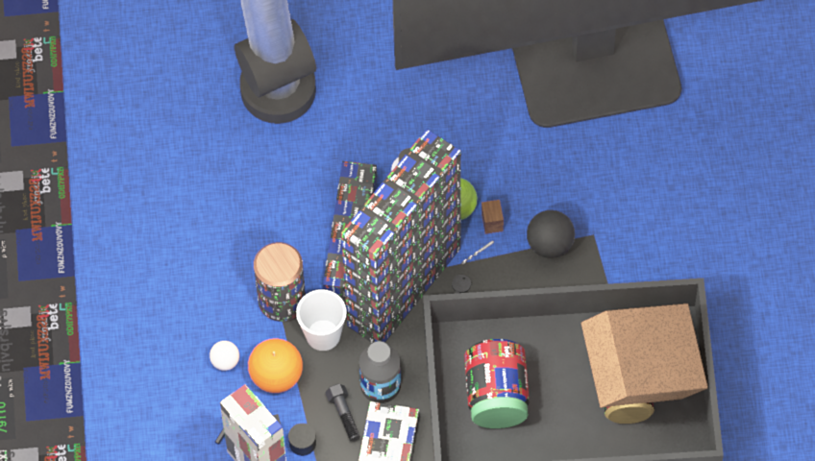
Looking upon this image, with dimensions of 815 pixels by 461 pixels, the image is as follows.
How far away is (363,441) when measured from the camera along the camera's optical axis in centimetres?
475.3

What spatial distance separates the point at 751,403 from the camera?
4.80m

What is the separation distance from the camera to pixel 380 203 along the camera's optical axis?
4.61 m

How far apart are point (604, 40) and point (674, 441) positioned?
59.4 centimetres

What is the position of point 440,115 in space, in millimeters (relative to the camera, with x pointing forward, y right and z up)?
(4997, 47, 162)

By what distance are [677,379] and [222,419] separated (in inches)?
23.73

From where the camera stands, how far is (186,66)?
503.7 centimetres

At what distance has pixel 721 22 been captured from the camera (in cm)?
505.6

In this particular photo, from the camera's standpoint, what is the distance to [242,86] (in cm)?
498.2

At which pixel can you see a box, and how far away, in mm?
(403,237), 4635 mm

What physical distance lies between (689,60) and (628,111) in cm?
12.4

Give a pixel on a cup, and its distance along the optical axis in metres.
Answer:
(321, 319), 4.853 metres

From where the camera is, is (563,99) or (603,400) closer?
(603,400)

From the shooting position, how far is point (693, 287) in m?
4.80

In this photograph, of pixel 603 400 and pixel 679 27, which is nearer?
pixel 603 400

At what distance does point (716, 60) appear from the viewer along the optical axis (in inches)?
198.00

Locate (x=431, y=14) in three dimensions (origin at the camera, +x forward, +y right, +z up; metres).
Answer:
(4.791, 0.032, 0.291)

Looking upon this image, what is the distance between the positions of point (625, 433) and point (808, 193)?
1.469ft
